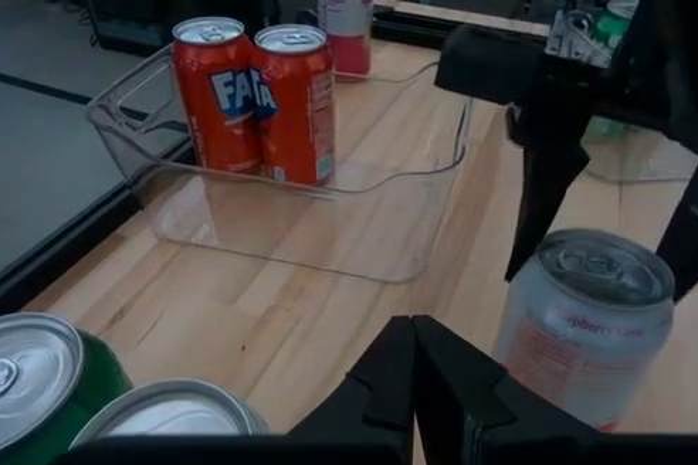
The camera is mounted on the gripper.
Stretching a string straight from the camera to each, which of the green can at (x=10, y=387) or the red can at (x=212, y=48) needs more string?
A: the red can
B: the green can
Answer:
A: the red can
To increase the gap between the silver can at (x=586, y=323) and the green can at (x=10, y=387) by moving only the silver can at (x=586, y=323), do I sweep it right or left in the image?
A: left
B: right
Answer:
B: right
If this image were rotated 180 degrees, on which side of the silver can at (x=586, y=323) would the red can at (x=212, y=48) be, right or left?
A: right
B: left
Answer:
A: right
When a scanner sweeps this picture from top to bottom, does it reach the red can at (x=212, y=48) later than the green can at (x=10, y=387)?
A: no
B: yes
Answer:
A: no
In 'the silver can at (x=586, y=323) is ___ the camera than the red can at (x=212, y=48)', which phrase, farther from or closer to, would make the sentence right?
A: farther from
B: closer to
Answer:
B: closer to
